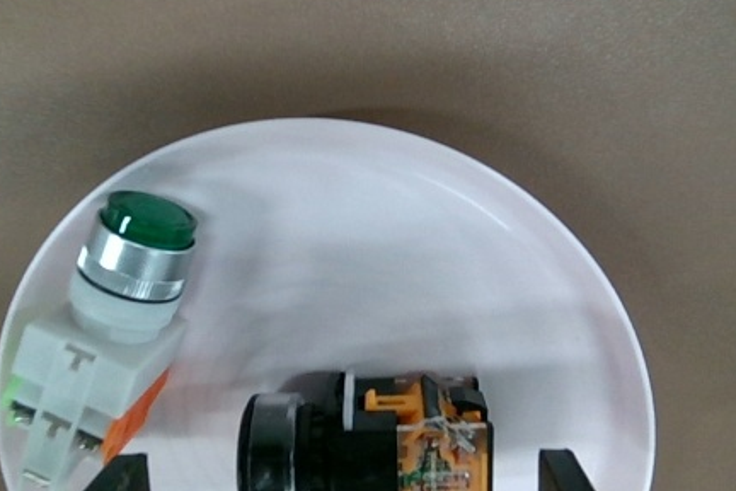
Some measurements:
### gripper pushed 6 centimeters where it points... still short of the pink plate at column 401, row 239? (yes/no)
no

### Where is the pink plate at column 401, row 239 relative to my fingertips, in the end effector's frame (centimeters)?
You'd move 1.5 centimeters to the right, 5.2 centimeters up and 2.6 centimeters forward.

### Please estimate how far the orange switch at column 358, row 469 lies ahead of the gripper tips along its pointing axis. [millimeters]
The orange switch at column 358, row 469 is 6 millimeters ahead.

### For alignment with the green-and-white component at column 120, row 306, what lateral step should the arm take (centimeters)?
Roughly 5.5 centimeters to the left.

